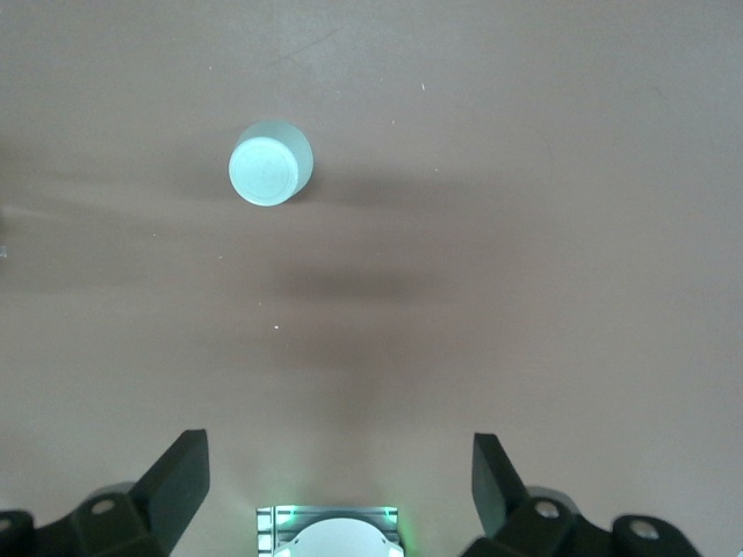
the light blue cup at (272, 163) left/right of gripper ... Left
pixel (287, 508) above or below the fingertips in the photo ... Below
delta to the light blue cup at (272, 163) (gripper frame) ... Left 2.8 inches, up 5.1 inches and forward 8.6 inches
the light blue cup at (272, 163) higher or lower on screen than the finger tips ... Higher
